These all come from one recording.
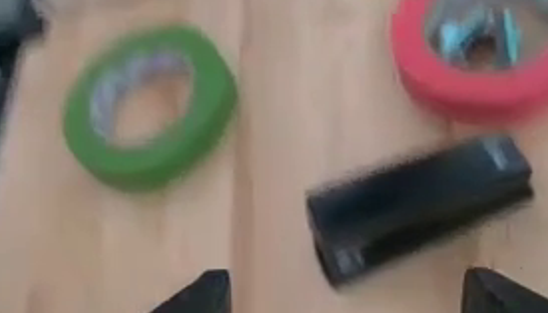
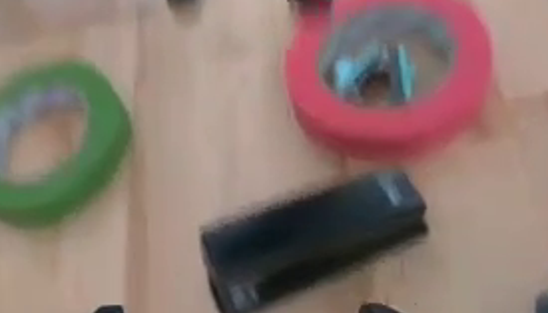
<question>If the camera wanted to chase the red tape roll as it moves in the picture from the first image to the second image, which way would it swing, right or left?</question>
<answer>Left</answer>
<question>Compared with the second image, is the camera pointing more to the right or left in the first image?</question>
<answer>Left</answer>
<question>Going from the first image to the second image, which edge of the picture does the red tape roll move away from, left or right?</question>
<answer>Right</answer>
